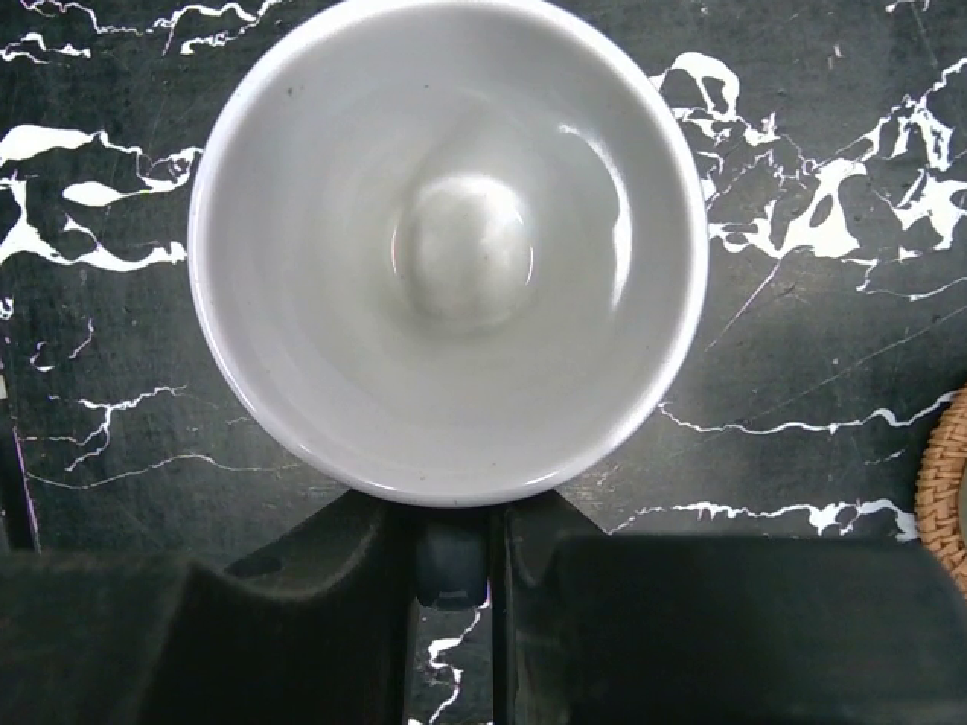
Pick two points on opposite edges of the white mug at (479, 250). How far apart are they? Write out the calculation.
Actual span ~ 6.8 cm
Endpoints: (189, 250), (707, 250)
Span in pixels = 707 - 189 = 518 px
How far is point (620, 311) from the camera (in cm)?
10.1
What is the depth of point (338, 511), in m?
0.10
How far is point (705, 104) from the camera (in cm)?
18.1
